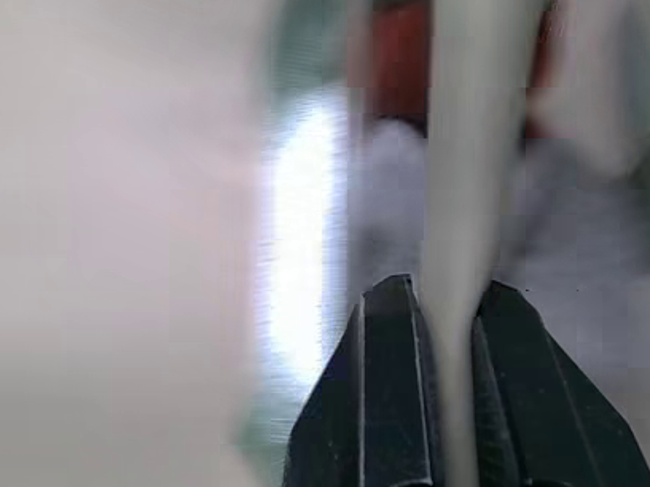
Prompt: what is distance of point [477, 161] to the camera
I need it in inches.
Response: 3.0 in

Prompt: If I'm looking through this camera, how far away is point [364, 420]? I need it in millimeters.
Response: 62 mm

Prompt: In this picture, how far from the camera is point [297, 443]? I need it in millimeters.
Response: 62 mm

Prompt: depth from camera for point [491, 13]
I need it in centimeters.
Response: 7.6 cm

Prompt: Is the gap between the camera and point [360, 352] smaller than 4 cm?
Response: nope

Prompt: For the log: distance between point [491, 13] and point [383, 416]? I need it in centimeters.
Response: 4.9 cm

